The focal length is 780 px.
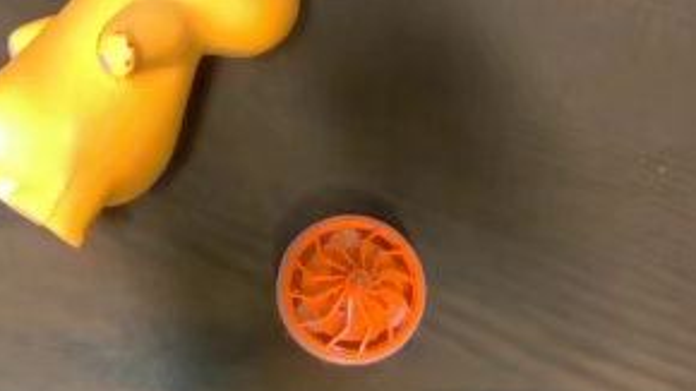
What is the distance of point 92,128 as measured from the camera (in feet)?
0.765

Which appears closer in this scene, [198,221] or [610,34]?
[198,221]

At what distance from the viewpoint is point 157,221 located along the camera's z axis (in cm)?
28.6

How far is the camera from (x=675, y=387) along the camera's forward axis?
0.300 metres

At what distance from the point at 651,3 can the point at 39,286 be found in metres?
0.275

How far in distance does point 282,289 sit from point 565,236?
0.388ft

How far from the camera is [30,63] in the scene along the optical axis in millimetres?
236

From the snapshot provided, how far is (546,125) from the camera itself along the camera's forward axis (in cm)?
31.9

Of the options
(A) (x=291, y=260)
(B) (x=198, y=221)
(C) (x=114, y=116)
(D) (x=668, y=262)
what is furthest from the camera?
(D) (x=668, y=262)

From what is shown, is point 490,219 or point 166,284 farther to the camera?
point 490,219

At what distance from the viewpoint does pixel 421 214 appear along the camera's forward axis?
302 millimetres

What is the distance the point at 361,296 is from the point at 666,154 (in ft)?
0.492

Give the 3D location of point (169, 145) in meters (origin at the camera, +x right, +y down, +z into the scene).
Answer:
(-0.059, -0.016, 0.257)

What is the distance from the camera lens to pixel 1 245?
10.84 inches

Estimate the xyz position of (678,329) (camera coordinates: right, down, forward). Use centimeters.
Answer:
(13.0, 5.3, 30.6)

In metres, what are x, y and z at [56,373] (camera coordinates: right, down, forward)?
(-0.102, 0.062, 0.267)

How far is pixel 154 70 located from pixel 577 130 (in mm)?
173

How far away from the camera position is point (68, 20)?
24.3cm

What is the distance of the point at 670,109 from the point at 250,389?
0.207 metres

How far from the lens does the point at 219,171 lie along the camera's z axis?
29.4 cm

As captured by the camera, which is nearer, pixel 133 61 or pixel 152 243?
pixel 133 61

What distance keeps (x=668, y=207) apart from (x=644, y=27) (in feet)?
0.259

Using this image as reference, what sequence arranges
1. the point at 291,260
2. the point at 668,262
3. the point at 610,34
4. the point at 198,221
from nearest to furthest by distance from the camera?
the point at 291,260
the point at 198,221
the point at 668,262
the point at 610,34
